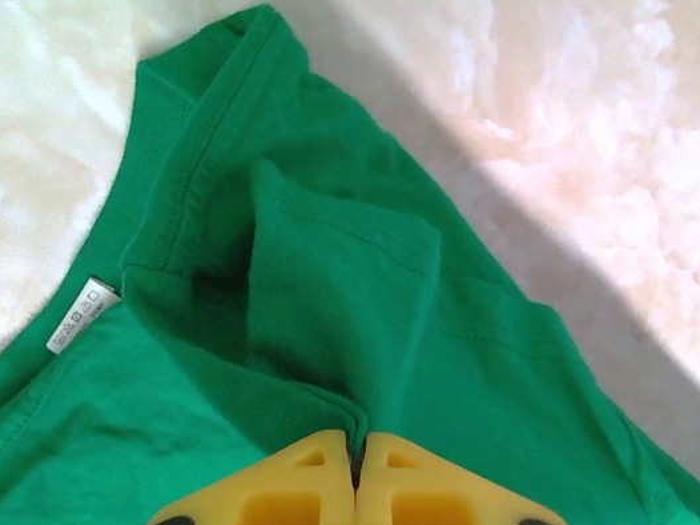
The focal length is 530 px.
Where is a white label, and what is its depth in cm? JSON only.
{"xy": [96, 299], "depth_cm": 18.6}
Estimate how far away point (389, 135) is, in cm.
20.0
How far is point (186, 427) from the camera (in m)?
0.202
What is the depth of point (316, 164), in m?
0.188
